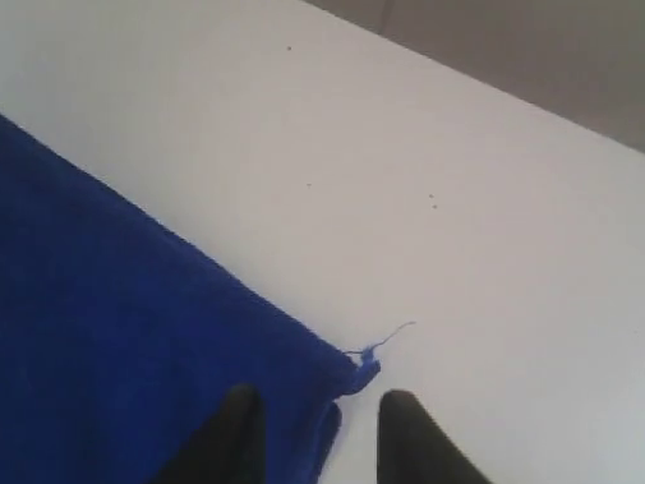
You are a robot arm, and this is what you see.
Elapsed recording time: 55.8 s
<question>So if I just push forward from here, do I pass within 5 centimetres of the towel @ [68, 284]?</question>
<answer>No.</answer>
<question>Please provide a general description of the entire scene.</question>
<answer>A dark blue piece of fabric lies on a pale, nearly plain surface, with a loose thread extending from its corner. Two dark, blurry gripper fingers are visible at the bottom edge of the photo, near that corner. A grey-brown area appears beyond the edge of the surface at the upper right.</answer>
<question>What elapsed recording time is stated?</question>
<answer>The stated elapsed recording time is 55.8 s.</answer>
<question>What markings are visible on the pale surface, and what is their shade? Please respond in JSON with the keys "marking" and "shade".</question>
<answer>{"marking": "small scattered specks", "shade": "dark"}</answer>
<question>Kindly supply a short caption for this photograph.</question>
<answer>Gripper near a blue cloth corner</answer>
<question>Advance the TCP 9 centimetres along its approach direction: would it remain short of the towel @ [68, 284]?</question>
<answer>Yes.</answer>
